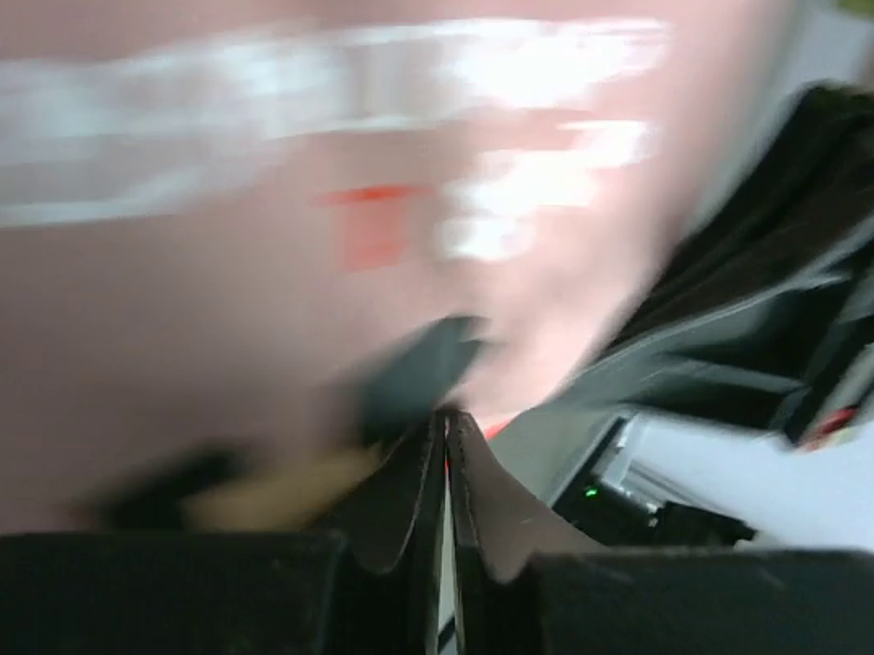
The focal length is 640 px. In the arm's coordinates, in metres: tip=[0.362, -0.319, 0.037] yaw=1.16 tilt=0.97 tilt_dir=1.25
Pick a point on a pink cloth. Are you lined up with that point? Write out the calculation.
Pink cloth: pixel (210, 174)
Where the gripper would land, going straight down: (412, 409)
Gap right in the picture ≈ -0.028 m
Gap up in the picture ≈ 0.074 m
Picture right, in the arm's axes = (cos(yaw), sin(yaw)) = (cos(1.16), sin(1.16)) = (0.399, 0.917)
Picture up, in the arm's axes = (-sin(yaw), cos(yaw)) = (-0.917, 0.399)
Move = gap right * picture right + gap up * picture up = -0.028 * (0.399, 0.917) + 0.074 * (-0.917, 0.399) = (-0.079, 0.004) m
Goal = tip + move = (0.362, -0.319) + (-0.079, 0.004) = (0.283, -0.315) m
Distance to move = sqrt((-0.079)^2 + 0.004^2) = 0.079 m
Lined up (within 0.02 m)? 0.079 >= 0.02, so no
